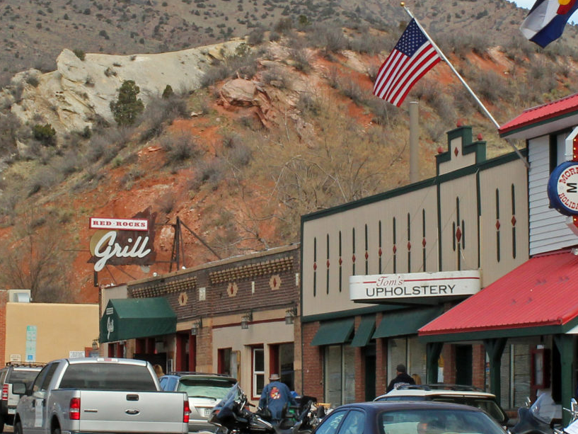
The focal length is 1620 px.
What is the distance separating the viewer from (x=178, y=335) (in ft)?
174

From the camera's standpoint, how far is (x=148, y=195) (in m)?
74.3

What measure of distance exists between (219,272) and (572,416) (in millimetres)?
26204

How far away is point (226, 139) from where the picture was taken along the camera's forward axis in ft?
252

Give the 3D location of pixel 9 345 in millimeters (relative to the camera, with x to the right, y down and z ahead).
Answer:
(-10494, 4812, 61575)

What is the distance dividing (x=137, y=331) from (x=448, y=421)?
36.7 meters

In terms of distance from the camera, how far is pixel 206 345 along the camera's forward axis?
164ft

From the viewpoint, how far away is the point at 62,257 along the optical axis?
73837 millimetres

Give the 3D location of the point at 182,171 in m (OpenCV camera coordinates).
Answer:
(-4.93, -2.11, 75.40)

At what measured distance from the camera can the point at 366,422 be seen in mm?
16740

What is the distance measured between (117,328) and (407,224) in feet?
57.2

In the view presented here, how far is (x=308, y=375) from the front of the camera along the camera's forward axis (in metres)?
43.0

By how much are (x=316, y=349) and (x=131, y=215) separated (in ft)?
106

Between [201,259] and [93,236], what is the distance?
10282mm

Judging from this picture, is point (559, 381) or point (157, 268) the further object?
point (157, 268)

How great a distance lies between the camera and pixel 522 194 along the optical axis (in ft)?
107

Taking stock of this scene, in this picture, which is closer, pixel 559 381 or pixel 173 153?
pixel 559 381

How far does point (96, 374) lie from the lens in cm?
2673

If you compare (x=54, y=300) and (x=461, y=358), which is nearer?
(x=461, y=358)

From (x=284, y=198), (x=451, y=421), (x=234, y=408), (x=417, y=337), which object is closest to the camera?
(x=451, y=421)

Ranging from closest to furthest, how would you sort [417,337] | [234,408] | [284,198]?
[234,408] → [417,337] → [284,198]

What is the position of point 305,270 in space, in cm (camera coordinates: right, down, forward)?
(44, 142, 4331)

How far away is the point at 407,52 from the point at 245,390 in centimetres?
1515
